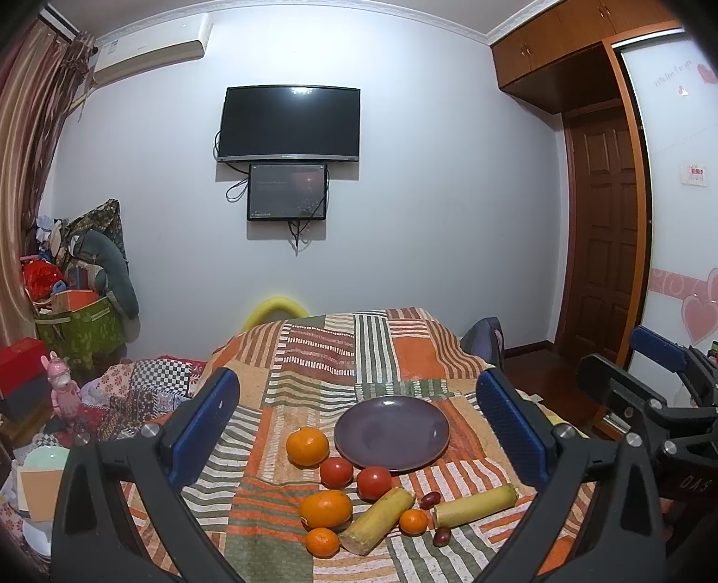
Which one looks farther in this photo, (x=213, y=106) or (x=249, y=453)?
(x=213, y=106)

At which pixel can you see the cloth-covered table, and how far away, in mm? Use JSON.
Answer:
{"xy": [404, 351], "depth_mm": 729}

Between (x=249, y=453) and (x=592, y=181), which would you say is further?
(x=592, y=181)

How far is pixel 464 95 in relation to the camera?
1.432 meters

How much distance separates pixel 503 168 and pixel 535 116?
676mm

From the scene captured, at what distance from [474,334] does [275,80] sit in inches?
73.38

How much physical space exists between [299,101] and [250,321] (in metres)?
1.187

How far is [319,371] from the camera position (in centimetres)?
63.0

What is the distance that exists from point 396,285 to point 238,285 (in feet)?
2.855

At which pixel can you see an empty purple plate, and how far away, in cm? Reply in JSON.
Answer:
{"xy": [391, 433], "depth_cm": 44.0}

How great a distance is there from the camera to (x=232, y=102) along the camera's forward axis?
111.4 cm

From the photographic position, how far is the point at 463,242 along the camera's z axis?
163.8cm

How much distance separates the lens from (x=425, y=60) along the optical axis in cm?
132.7

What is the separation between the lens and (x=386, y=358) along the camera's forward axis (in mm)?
705

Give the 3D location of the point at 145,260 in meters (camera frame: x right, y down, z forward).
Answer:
(-1.174, -0.170, 1.235)

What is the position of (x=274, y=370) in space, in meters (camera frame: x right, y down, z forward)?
(-0.190, 0.176, 0.601)

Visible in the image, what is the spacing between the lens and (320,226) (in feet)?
4.703

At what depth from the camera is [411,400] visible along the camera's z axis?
0.509 m

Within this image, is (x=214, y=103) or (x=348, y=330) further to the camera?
(x=214, y=103)

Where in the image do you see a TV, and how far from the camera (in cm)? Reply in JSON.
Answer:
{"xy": [289, 125], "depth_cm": 121.7}
